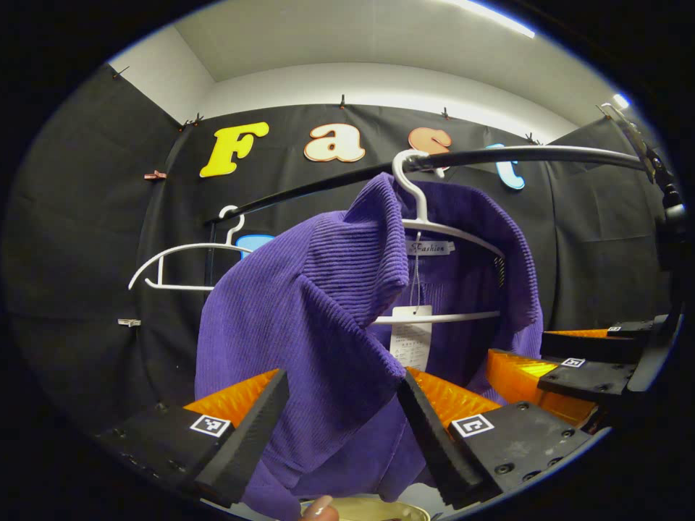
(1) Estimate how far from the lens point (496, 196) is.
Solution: 66.9cm
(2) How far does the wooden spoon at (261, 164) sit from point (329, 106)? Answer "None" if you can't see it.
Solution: None
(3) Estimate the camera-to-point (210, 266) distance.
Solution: 47.8cm
